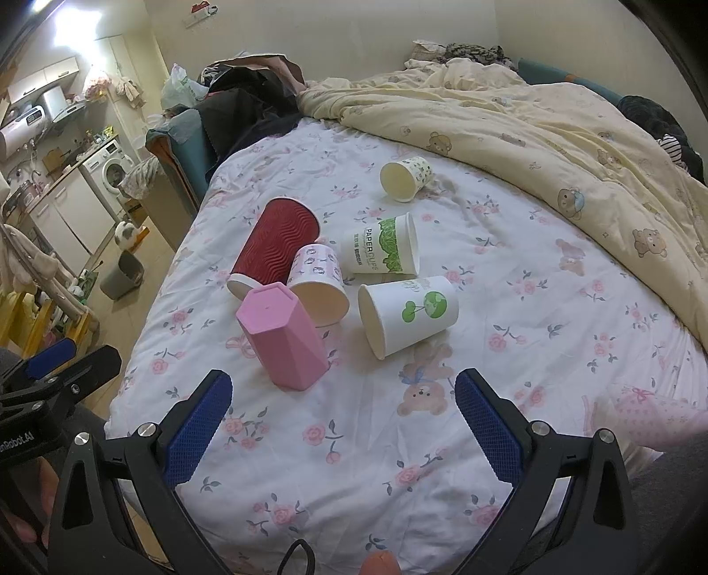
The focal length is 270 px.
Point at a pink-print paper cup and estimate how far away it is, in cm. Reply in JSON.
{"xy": [315, 274], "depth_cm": 26.4}
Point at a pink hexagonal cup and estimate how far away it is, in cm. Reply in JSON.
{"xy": [278, 328], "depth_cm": 19.4}
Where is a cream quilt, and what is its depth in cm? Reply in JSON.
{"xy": [458, 110], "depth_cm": 47.4}
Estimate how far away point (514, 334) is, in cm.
24.4
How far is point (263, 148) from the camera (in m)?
0.66
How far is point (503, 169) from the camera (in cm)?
38.0
